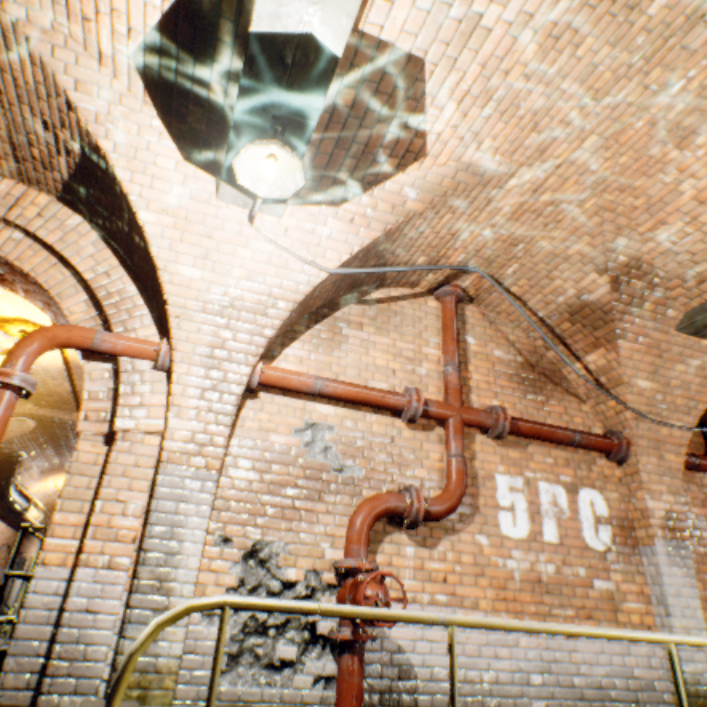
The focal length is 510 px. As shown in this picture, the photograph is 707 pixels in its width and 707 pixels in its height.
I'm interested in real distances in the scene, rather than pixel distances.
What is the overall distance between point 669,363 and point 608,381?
69 centimetres

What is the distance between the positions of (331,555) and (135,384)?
223 centimetres

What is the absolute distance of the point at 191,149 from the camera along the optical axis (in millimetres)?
4035

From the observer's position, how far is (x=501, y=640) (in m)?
4.70

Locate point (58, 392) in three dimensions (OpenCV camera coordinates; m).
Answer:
(-5.34, 0.69, 9.20)

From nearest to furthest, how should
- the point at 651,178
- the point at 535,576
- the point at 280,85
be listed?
the point at 280,85
the point at 651,178
the point at 535,576

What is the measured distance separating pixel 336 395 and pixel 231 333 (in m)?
1.18

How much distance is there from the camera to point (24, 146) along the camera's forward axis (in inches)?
173

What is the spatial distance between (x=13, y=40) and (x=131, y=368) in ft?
8.42

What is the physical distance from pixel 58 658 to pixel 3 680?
37cm

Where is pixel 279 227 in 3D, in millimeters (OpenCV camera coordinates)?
(-660, -1118, 4458)

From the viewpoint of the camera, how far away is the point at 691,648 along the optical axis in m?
5.15

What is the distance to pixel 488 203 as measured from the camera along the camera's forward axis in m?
4.78

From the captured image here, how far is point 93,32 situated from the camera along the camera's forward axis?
3395 millimetres

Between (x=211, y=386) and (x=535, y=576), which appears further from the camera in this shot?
(x=535, y=576)

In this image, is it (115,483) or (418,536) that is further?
(418,536)

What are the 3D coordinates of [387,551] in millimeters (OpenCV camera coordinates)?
(302, 1750, 4662)

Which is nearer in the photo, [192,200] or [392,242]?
[192,200]

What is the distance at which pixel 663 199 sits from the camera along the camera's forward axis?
4.54 metres

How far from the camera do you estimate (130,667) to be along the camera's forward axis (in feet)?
6.10

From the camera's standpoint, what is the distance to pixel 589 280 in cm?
537

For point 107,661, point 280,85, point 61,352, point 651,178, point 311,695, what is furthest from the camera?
point 61,352

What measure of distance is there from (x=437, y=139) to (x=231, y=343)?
2438 mm
